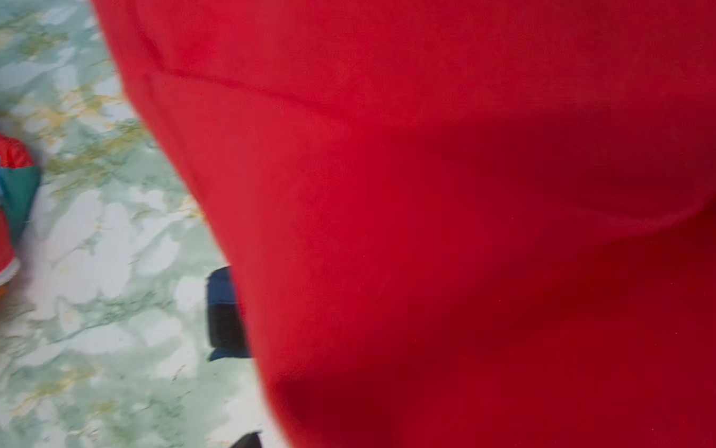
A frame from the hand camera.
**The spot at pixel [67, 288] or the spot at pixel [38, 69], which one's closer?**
spot at pixel [67, 288]

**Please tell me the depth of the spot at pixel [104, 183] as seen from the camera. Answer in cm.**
37.5

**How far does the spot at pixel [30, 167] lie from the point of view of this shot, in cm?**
39.7

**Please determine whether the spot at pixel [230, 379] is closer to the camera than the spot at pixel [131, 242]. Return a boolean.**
true

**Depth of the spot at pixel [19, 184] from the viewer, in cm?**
39.0

